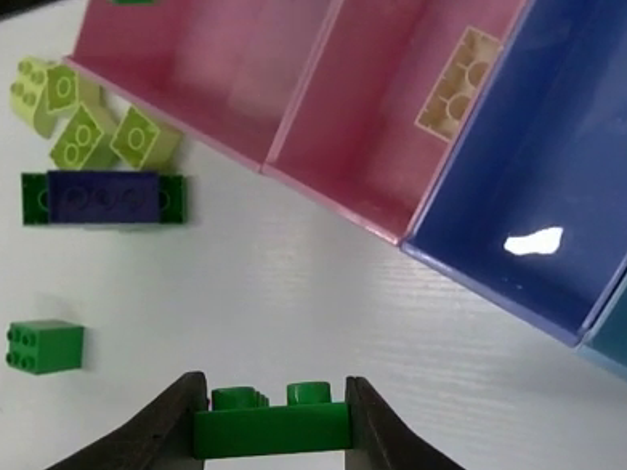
Would you say the dark blue lego near (87, 198) or the pink tray is farther from the camera? dark blue lego
Can you measure the green brick near (84, 145) to the green lego near (40, 345)? In cm, please. A rough figure will do. 14
Not the length, the width: how wide is the dark blue lego near (87, 198)? In cm, please. A rough figure will do. 3
2.2 cm of clearance, enough for the green lego near (40, 345)? (Y/N) N
If I drew a straight line from the dark blue lego near (87, 198) to the pink tray near (343, 40), how long would it be? In cm, please. A rough figure will do. 18
What's the camera's distance to the green lego near (40, 345)? In cm, please. A rough figure will do. 42
